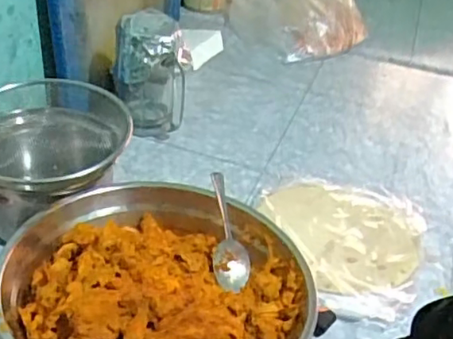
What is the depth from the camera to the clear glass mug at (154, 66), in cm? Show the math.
Edges: (152, 9), (146, 137)
Physical size across the line of sight ≈ 18.8 cm
Size in the image = √((152 - 146)² + (137 - 9)²) = 128 px
Focal length ≈ 580 px
Distance from the camera = focal length × physical size / size in the image = 580 × 18.8 / 128 = 85.2 cm
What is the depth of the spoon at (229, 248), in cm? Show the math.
Edges: (223, 176), (224, 290)
Physical size across the line of sight ≈ 12.0 cm
Size in the image = √((224 - 223)² + (290 - 176)²) = 114 px
Distance from the camera = focal length × physical size / size in the image = 580 × 12.0 / 114 = 61.1 cm
